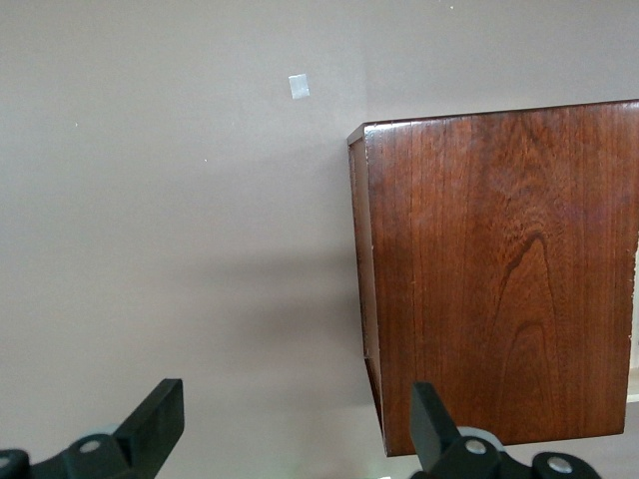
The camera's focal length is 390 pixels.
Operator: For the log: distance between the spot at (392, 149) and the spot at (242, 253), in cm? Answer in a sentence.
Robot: The 3D distance between the spot at (392, 149) and the spot at (242, 253) comes to 30.8 centimeters.
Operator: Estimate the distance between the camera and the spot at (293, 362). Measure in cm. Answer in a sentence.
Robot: As far as I can tell, the spot at (293, 362) is 60.7 centimeters from the camera.
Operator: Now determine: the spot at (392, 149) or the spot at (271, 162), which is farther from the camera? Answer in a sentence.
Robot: Between the spot at (392, 149) and the spot at (271, 162), the more distant from the lens is the spot at (271, 162).
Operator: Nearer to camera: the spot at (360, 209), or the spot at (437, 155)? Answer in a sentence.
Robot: The nearer to the camera, of the spot at (360, 209) and the spot at (437, 155), is the spot at (437, 155).
